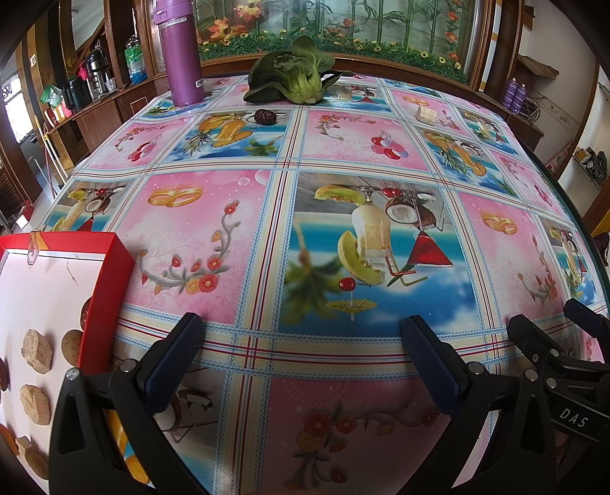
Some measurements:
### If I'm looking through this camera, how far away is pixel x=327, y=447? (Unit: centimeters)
Approximately 7.7 centimeters.

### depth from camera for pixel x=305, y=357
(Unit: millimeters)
103 millimeters, roughly.

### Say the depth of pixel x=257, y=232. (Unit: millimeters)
147 millimeters from the camera.

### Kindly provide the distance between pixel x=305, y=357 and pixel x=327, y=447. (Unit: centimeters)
Just about 4.7 centimeters.

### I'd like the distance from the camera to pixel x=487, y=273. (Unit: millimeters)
It's about 130 millimeters away.

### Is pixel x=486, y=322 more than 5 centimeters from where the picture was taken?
Yes

